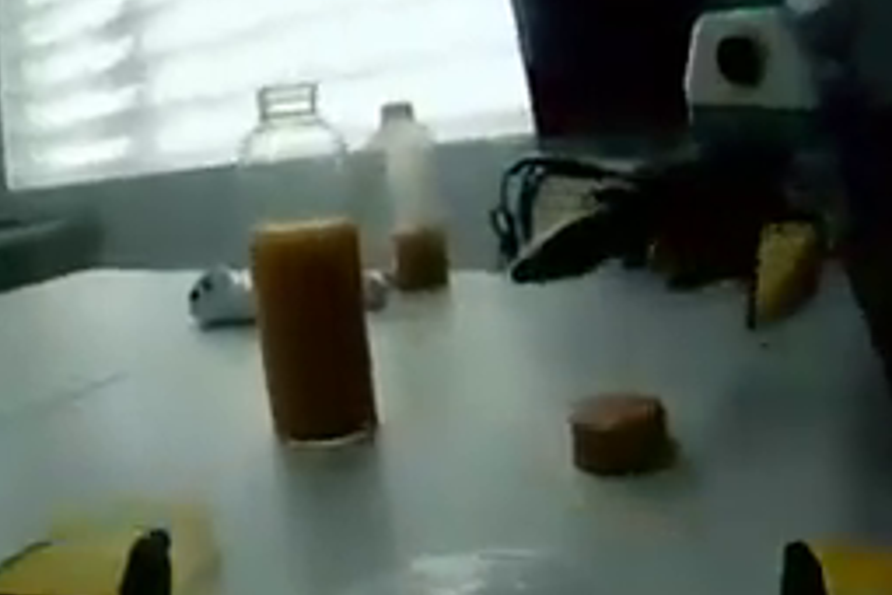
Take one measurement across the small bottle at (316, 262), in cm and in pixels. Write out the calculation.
Real size: about 6.2 cm
Edge pixels: (253, 270), (361, 257)
Size in the image = sqrt((361 - 253)^2 + (270 - 257)^2) = 109 px
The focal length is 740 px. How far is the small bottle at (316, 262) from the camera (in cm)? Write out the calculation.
Distance = focal length * real size / size in the image = 740 * 6.2 / 109 = 42.1 cm
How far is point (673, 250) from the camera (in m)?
0.353
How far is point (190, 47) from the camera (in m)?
1.630
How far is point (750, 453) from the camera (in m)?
0.338
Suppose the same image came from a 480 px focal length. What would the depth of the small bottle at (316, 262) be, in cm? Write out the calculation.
Distance = focal length * real size / size in the image = 480 * 6.2 / 109 = 27.3 cm
